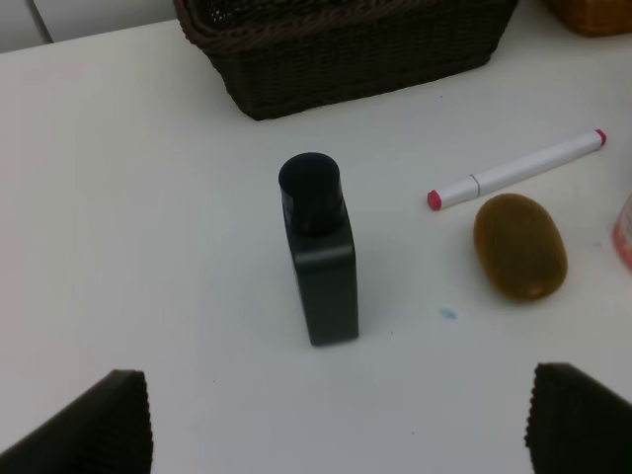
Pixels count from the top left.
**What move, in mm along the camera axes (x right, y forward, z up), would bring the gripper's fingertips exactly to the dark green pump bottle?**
[-5, 196, 24]

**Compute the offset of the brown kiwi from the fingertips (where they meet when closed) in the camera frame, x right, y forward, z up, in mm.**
[127, 271, 25]

